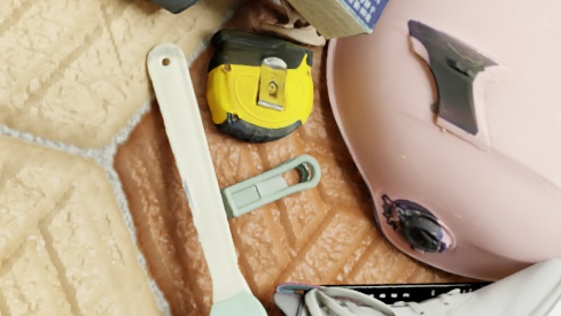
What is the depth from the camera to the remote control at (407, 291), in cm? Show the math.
Edge pixels: (322, 287), (490, 284)
Physical size across the view ≈ 11.1 cm
Apparent size = √((490 - 322)² + (287 - 284)²) = 168 px
Focal length ≈ 1050 px
Distance = focal length × physical size / apparent size = 1050 × 11.1 / 168 = 69.4 cm
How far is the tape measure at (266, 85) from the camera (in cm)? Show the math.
Edge pixels: (260, 32), (260, 142)
Physical size across the view ≈ 6.8 cm
Apparent size = 142 - 32 = 110 px
Distance = focal length × physical size / apparent size = 1050 × 6.8 / 110 = 64.9 cm
